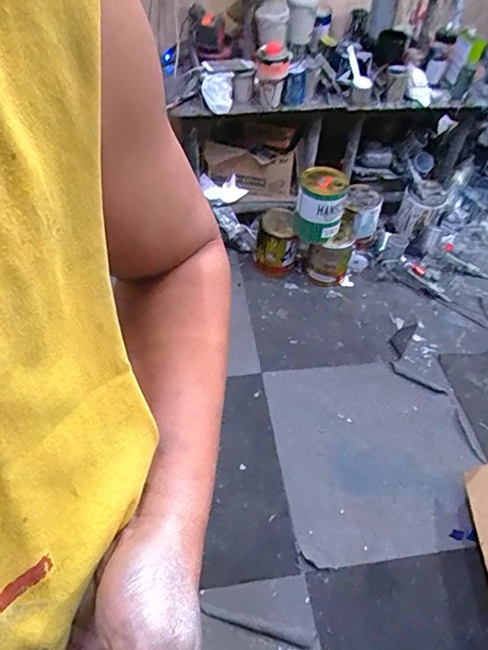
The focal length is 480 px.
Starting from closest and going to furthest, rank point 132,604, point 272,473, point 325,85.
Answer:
point 132,604 → point 272,473 → point 325,85

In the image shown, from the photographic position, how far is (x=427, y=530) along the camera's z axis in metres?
1.273

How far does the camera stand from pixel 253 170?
1.920 m

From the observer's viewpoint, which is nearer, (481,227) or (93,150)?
(93,150)

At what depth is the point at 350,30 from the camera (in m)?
1.862

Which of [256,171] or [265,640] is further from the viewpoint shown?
[256,171]

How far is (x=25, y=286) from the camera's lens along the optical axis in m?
0.184

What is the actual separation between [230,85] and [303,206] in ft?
1.507

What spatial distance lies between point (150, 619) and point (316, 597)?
1.095 meters

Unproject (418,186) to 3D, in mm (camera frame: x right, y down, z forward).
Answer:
(705, -562, 1953)

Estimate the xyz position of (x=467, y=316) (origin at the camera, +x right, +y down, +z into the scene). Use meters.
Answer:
(0.836, -0.031, 1.805)

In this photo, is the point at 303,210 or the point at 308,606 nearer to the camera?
the point at 308,606

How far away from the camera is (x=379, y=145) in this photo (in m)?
1.913

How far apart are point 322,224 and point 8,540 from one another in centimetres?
158.1

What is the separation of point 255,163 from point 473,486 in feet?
4.371

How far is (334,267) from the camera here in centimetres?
173.6

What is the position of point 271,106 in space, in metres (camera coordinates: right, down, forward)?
(0.090, -0.723, 1.591)

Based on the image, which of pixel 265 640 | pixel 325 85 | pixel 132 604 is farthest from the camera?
pixel 325 85

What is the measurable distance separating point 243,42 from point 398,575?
173.6 centimetres

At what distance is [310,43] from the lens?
1797 mm

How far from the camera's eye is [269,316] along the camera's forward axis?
1.713 metres

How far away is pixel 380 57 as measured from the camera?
5.726 feet

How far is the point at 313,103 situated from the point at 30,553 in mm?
1679
